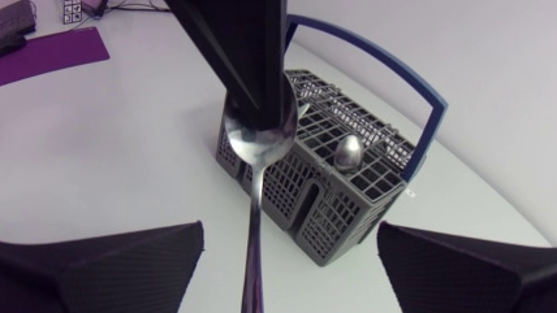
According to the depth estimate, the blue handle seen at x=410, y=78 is 24.4 cm from the camera.
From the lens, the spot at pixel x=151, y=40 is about 65.9 cm away.
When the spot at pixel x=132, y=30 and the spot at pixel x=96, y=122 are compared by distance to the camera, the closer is the spot at pixel x=96, y=122.
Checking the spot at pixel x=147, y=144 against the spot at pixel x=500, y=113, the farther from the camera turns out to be the spot at pixel x=500, y=113.
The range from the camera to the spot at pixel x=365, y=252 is 34.8 cm.
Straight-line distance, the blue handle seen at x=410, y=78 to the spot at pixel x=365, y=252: 22.0 cm.
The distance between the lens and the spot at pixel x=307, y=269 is 31.2 cm.
